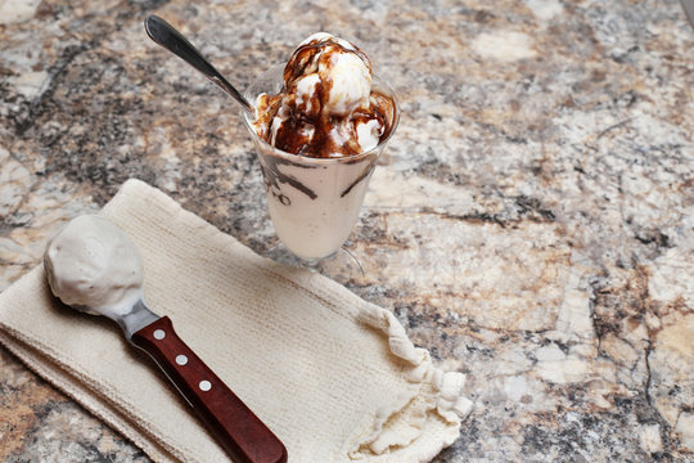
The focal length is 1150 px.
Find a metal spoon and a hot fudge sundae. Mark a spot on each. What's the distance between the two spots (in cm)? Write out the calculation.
Metal spoon: at (190, 55), depth ~ 69.5 cm
Hot fudge sundae: at (320, 140), depth ~ 66.1 cm
Gap across the image ~ 9.6 cm
Depth gap = 69.5 - 66.1 = 3.4 cm
Straight-line distance = sqrt(gap across the image**2 + depth gap**2) = sqrt(9.6**2 + 3.4**2) = 10.2 cm
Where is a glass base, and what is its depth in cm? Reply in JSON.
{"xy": [323, 265], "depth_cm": 75.4}
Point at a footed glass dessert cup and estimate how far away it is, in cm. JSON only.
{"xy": [312, 184], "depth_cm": 66.6}
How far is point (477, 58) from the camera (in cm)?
90.9
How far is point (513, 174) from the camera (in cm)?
81.6
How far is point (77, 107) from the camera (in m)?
0.844
